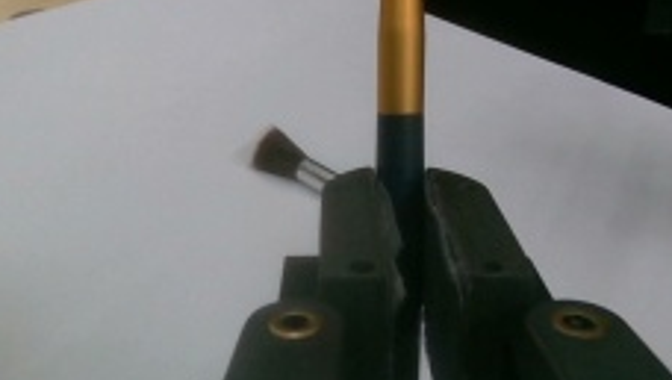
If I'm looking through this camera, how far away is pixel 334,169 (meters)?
0.369 meters
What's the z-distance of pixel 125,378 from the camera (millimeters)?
239 millimeters
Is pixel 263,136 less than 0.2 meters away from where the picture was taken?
Nope
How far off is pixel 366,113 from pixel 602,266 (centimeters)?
17.5 centimeters
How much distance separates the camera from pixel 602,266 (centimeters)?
34.1 centimeters
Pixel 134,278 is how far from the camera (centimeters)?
27.8 centimeters
